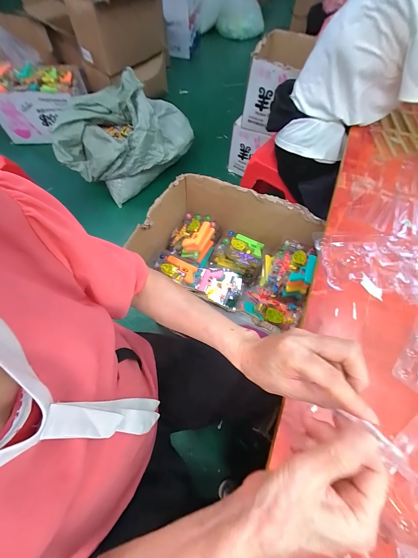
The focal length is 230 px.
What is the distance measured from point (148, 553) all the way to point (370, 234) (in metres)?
0.600

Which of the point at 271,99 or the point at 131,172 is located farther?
the point at 131,172

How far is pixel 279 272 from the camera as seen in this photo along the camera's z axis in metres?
0.717

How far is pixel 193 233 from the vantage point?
808 millimetres

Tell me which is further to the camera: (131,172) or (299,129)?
(131,172)

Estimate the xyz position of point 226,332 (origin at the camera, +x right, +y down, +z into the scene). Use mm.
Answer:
(23, 71, 303)

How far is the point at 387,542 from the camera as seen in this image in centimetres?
27.4

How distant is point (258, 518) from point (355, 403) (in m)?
0.115

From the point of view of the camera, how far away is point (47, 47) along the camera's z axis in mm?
1720

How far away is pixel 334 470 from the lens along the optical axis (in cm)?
16.9

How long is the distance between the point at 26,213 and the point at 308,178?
849mm

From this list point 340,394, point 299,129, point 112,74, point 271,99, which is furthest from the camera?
point 112,74

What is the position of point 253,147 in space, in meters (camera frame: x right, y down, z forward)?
(0.256, -0.759, 1.316)

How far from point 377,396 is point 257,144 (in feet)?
4.662

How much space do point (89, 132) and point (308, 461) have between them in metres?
1.703

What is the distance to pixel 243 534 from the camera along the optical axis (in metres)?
0.171

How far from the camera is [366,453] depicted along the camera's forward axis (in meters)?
0.165

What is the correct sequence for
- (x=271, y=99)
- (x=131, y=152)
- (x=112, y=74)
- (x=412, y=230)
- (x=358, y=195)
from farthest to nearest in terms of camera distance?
(x=112, y=74) → (x=131, y=152) → (x=271, y=99) → (x=358, y=195) → (x=412, y=230)

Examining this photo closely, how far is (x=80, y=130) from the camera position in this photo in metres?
1.279

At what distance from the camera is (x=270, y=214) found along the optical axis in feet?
2.509

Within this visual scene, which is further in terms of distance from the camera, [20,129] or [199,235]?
[20,129]

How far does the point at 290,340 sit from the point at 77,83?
7.200ft

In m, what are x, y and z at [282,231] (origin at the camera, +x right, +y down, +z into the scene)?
(0.256, -0.166, 0.795)
